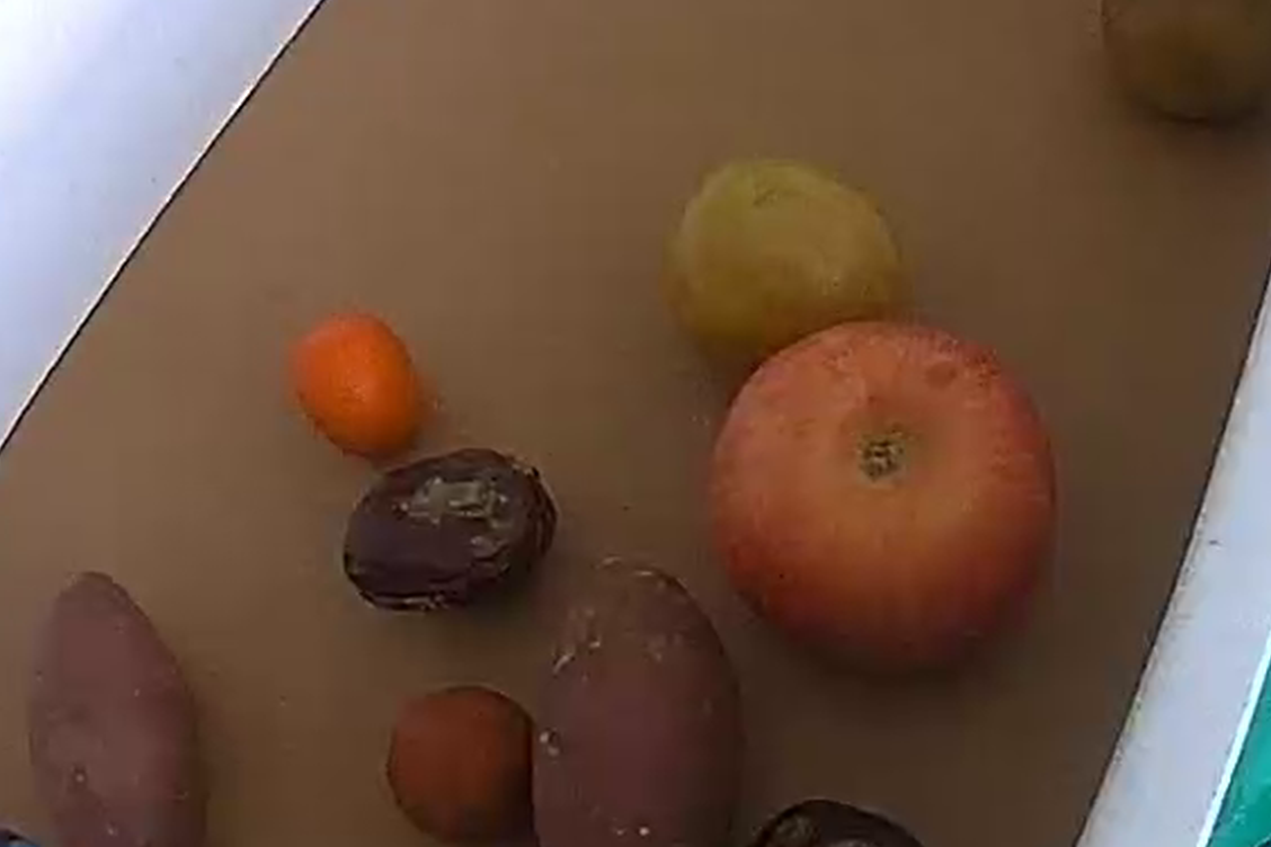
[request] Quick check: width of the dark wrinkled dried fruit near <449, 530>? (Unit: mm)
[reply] 46 millimeters.
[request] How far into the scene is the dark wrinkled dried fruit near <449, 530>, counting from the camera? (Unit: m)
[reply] 0.285 meters.
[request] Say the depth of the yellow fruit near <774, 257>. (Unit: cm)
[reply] 29.0 centimeters.
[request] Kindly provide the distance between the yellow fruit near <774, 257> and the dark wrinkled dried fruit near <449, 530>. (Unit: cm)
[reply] 8.9 centimeters.
